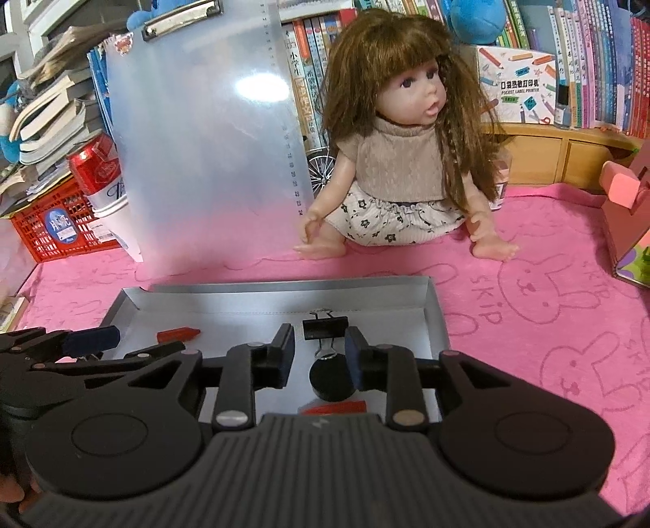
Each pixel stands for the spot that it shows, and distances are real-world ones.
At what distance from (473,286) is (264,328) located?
0.185 meters

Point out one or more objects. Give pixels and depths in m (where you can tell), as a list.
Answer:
- doll [400,163]: 0.270 m
- pink box [626,219]
- red crayon [178,334]
- shallow grey tray [284,291]: 0.244 m
- black binder clip [325,327]: 0.221 m
- black round cap [332,378]: 0.195 m

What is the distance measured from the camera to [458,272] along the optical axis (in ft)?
0.852

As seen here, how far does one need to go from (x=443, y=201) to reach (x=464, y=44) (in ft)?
0.653

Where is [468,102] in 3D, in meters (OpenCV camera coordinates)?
(0.136, -0.144, 0.229)

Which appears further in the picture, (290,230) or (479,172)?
(290,230)

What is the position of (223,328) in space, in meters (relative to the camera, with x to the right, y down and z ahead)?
(-0.086, 0.061, 0.250)

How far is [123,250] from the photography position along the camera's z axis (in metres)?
0.403

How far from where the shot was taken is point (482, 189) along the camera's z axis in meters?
0.265

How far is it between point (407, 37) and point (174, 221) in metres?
0.309

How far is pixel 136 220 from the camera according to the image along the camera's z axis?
1.052ft

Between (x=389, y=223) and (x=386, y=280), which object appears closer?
(x=386, y=280)

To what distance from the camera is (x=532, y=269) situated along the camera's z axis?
0.243 metres

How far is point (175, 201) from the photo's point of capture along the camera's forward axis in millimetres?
322

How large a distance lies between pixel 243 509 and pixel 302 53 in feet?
1.235

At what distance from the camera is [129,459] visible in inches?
1.48

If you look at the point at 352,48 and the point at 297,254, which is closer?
the point at 352,48

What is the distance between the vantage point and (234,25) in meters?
0.253
